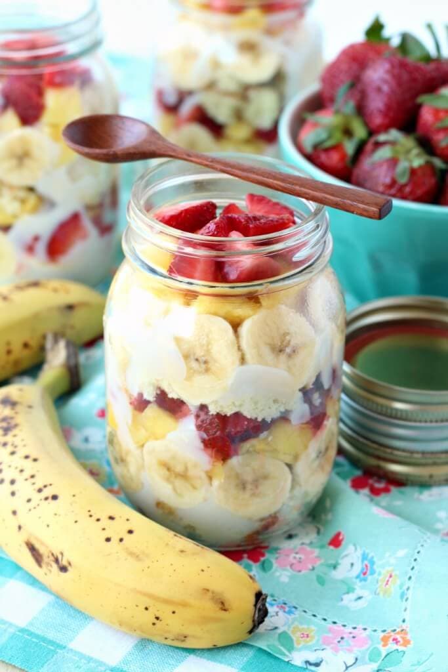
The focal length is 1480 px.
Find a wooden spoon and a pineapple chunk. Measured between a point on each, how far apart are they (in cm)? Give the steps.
Wooden spoon: pixel (151, 144), depth: about 53.4 cm
Pineapple chunk: pixel (281, 441), depth: about 50.9 cm
Gap across the image: about 11.5 cm
Depth gap = 53.4 - 50.9 = 2.5 cm
Distance = sqrt(gap across the image^2 + depth gap^2) = sqrt(11.5^2 + 2.5^2) = 11.8 cm
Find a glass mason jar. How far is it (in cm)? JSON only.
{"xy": [223, 364], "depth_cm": 49.1}
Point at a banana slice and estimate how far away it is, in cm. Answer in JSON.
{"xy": [206, 360], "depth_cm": 49.2}
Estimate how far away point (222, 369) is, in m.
0.49
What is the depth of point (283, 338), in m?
0.49
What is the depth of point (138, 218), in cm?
50.4
